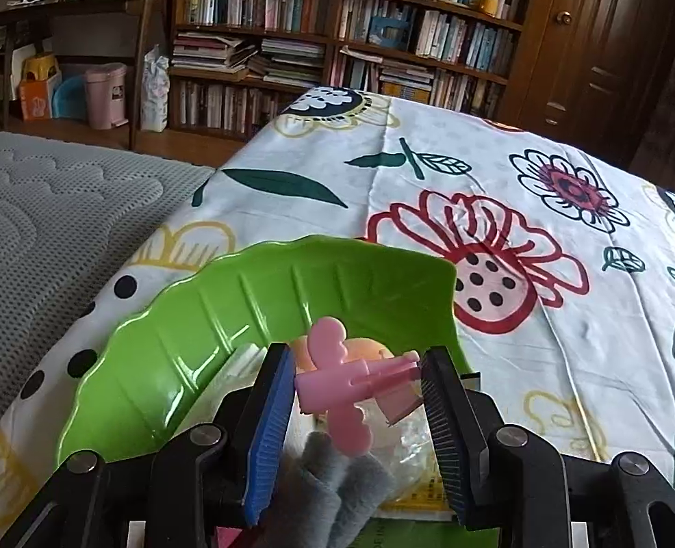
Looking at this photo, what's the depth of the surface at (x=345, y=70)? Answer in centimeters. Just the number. 172
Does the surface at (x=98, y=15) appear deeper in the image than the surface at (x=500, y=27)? yep
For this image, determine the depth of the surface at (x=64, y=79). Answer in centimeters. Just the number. 200
